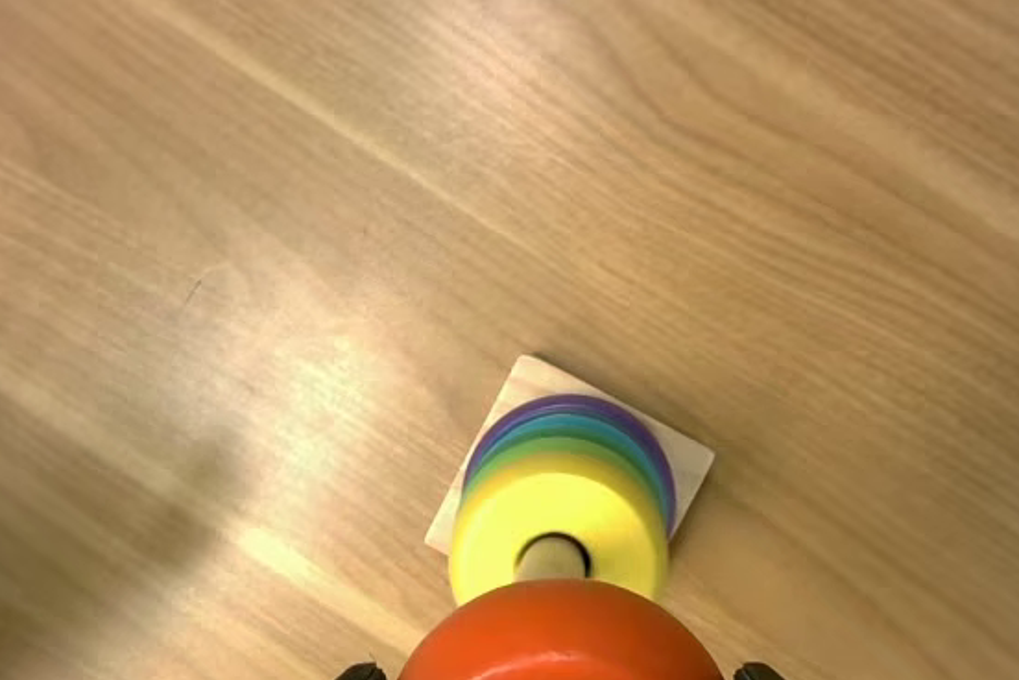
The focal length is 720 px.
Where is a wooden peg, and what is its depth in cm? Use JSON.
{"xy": [552, 555], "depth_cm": 15.1}
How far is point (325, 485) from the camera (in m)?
0.296
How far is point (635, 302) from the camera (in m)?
0.288
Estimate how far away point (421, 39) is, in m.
0.283
